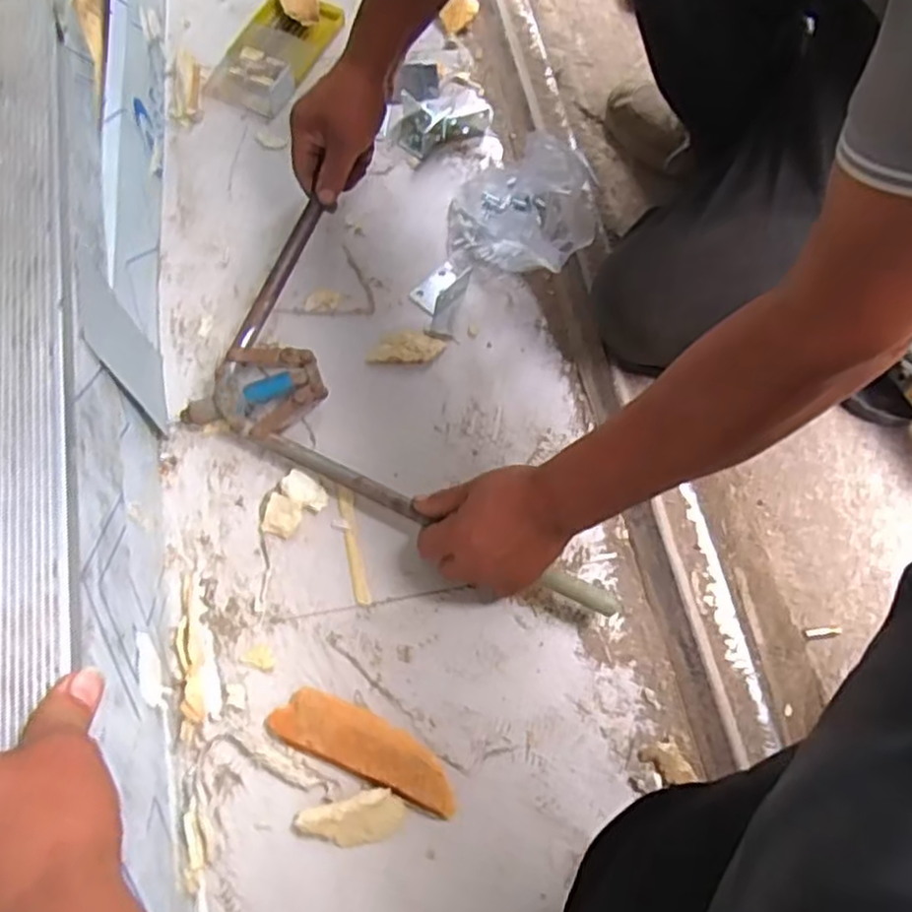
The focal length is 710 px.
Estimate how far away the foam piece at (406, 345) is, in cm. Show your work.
Opposite edges: (373, 347), (446, 347)
Real size ≈ 6.6 cm
Size in the image = 446 − 373 = 73 px
Depth = focal length × real size ÷ size in the image = 710 × 6.6 ÷ 73 = 64.2 cm
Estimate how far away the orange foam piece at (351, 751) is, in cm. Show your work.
Opposite edges: (272, 710), (455, 797)
Real size ≈ 14.9 cm
Size in the image = √((455 − 272)² + (797 − 710)²) = 203 px
Depth = focal length × real size ÷ size in the image = 710 × 14.9 ÷ 203 = 52.1 cm
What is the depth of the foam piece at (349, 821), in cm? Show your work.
Opposite edges: (297, 833), (402, 799)
Real size ≈ 7.9 cm
Size in the image = √((402 − 297)² + (833 − 799)²) = 110 px
Depth = focal length × real size ÷ size in the image = 710 × 7.9 ÷ 110 = 51.0 cm
